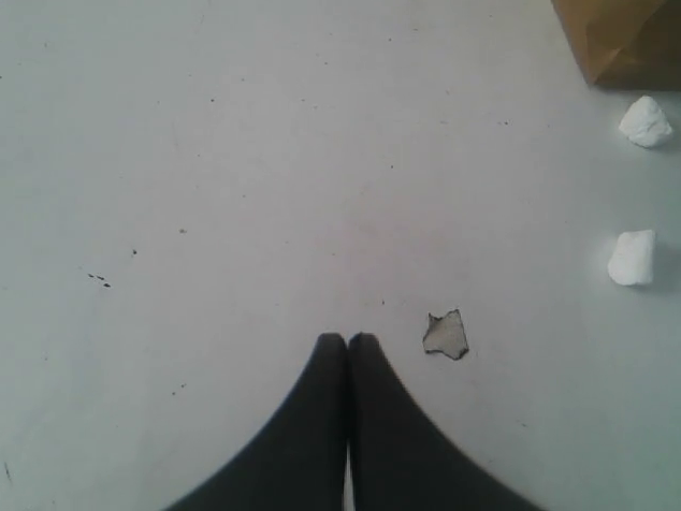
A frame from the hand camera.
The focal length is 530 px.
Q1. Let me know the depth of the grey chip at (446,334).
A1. 22.5 cm

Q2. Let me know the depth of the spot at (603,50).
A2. 29.1 cm

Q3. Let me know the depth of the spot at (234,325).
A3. 20.5 cm

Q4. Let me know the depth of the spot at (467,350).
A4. 22.4 cm

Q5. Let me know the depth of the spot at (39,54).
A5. 23.3 cm

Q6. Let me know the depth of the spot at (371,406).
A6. 8.6 cm

